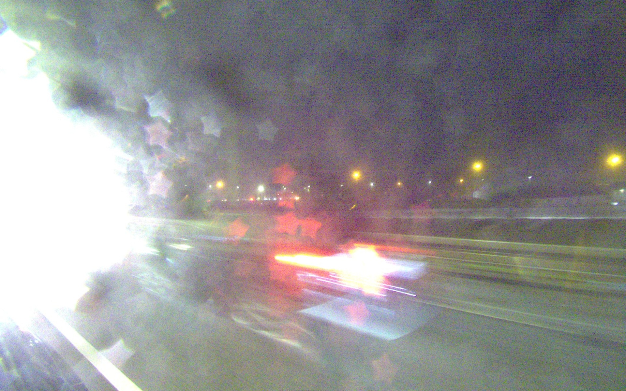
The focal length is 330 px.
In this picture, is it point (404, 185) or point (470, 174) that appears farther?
point (470, 174)

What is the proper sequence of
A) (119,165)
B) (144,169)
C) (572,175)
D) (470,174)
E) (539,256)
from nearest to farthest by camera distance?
1. (539,256)
2. (572,175)
3. (470,174)
4. (119,165)
5. (144,169)

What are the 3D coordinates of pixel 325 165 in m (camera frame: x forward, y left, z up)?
(21.31, -1.14, 1.87)

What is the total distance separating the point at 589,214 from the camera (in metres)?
8.67

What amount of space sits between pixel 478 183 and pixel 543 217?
210 centimetres

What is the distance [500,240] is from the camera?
4502 mm

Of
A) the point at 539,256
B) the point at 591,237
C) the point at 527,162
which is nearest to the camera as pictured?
the point at 539,256

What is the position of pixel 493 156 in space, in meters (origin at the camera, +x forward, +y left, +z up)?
(10.11, -5.77, 1.15)

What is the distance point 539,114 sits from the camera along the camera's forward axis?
368 inches

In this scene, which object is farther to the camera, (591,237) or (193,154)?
(591,237)

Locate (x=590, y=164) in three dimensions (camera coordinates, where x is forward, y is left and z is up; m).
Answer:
(10.29, -8.95, 0.92)

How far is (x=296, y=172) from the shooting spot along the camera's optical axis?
1976cm

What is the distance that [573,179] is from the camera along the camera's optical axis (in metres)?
9.54

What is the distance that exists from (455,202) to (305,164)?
1346cm

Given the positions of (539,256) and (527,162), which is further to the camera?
(527,162)

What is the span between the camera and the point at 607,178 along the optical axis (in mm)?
9169

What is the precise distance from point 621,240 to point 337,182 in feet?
49.9

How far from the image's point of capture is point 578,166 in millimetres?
10198

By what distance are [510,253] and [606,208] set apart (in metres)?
6.07

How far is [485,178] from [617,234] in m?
3.90

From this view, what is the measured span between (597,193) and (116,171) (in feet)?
68.8

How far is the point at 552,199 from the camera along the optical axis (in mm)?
9718

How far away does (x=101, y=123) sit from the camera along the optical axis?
18.7m
